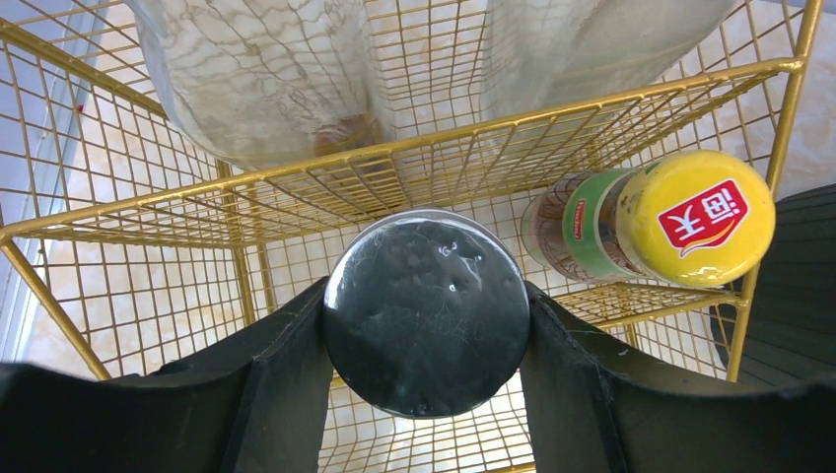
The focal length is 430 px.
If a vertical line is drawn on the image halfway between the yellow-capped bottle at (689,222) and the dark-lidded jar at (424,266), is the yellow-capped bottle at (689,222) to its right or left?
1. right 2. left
1
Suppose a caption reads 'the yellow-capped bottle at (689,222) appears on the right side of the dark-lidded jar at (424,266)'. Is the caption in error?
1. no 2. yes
1
